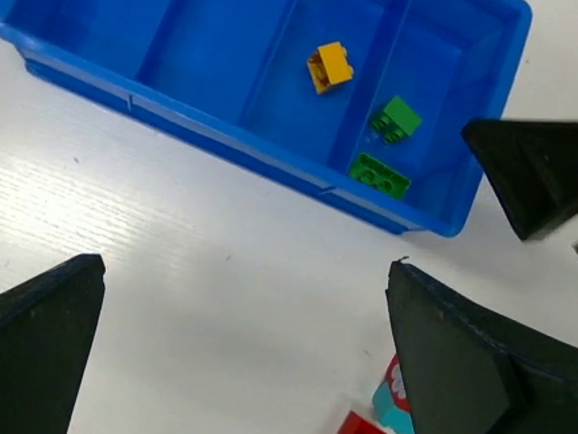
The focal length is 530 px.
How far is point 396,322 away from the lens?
0.455ft

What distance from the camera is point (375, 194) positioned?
0.366m

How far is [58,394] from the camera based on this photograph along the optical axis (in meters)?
0.117

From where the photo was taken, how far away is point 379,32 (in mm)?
455

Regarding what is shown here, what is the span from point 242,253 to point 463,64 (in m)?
0.257

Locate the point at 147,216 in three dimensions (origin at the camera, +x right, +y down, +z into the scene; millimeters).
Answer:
(-111, -1, 407)

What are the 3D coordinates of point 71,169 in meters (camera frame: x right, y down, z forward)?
(-0.167, -0.036, 0.394)

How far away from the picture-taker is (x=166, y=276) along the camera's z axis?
408 millimetres

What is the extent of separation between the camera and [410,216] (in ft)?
1.227

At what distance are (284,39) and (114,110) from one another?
153 millimetres

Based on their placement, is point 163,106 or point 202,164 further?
point 202,164

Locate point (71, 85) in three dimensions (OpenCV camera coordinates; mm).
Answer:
(-163, -99, 385)

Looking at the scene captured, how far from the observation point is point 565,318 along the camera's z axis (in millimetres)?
502

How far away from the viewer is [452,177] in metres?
0.407

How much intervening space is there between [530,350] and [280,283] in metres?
0.352

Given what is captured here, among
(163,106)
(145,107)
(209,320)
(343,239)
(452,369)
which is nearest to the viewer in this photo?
(452,369)

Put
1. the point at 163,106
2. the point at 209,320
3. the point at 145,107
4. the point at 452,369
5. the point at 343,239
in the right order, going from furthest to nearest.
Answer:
the point at 343,239
the point at 209,320
the point at 145,107
the point at 163,106
the point at 452,369

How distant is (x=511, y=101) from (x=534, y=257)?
0.487 ft

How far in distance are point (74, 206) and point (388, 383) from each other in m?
0.288

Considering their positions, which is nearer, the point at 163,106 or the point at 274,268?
the point at 163,106

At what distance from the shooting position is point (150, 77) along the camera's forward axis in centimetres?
40.8

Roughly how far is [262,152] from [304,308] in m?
0.150

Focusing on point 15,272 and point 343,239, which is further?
point 343,239
